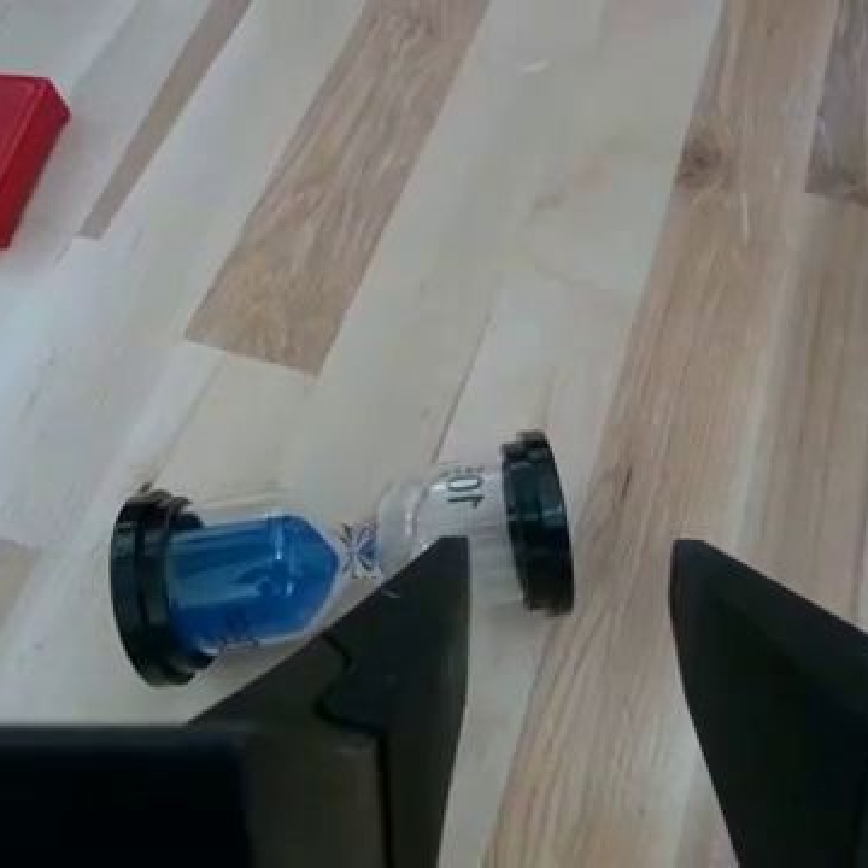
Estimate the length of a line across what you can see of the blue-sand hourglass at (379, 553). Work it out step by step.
Physical span ≈ 10.0 cm
Edge pixels: (112, 596), (564, 525)
Apparent span = √((564 - 112)² + (596 - 525)²) = 458 px
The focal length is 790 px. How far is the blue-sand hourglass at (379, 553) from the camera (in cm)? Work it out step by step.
Depth = focal length · physical span / apparent span = 790 · 10.0 / 458 = 17.2 cm
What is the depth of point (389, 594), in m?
0.09
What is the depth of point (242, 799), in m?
0.04
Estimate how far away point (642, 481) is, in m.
0.22
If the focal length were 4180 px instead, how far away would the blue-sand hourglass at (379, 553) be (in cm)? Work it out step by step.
Depth = focal length · physical span / apparent span = 4180 · 10.0 / 458 = 91.3 cm
